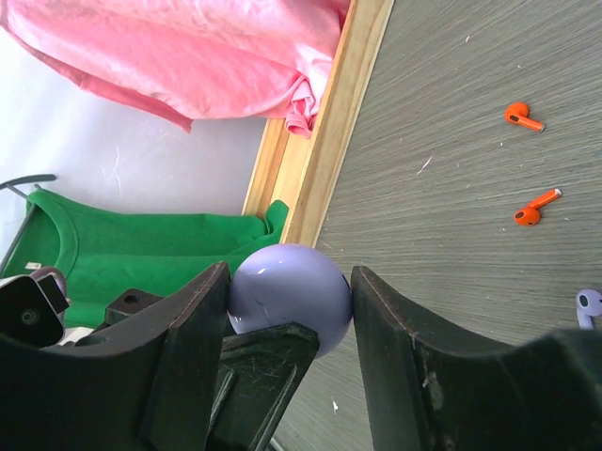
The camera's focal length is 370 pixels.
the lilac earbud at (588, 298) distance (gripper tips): 0.185m
